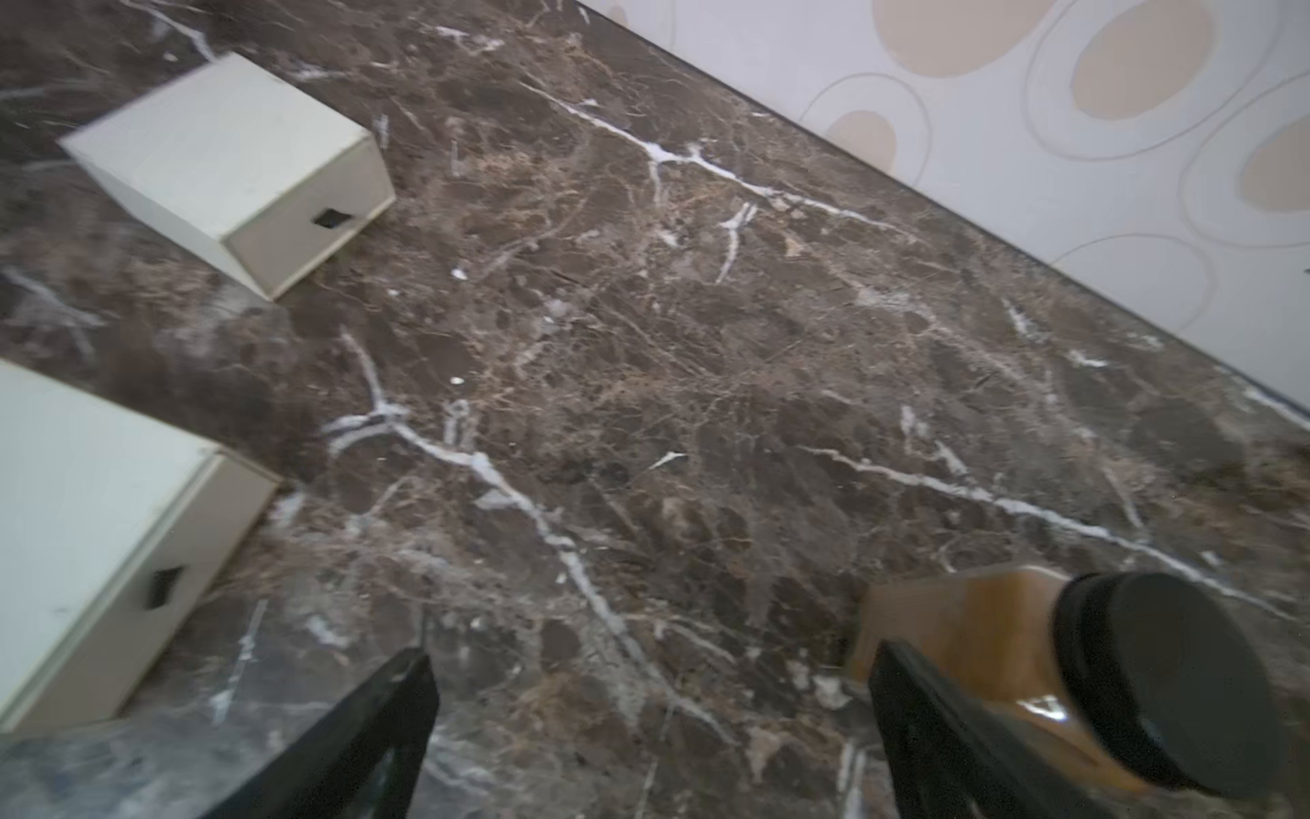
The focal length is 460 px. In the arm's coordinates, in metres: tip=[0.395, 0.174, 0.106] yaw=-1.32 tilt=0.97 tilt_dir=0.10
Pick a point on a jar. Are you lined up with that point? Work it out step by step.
Jar: at (1063, 673)
Spot straight below the gripper: (604, 670)
Gap right in the picture ≈ 0.100 m
Gap up in the picture ≈ 0.000 m
Picture right, in the arm's axes = (cos(yaw), sin(yaw)) = (cos(-1.32), sin(-1.32)) = (0.248, -0.969)
Picture up, in the arm's axes = (-sin(yaw), cos(yaw)) = (0.969, 0.248)
Move = gap right × picture right + gap up × picture up = 0.100 × (0.248, -0.969) + 0.000 × (0.969, 0.248) = (0.025, -0.097) m
New position = tip + move = (0.395, 0.174) + (0.025, -0.097) = (0.420, 0.077) m
Length of the move = √(0.025² + (-0.097)²) = 0.100 m
Lined up (within 0.02 m)? 0.100 ≥ 0.02, so no
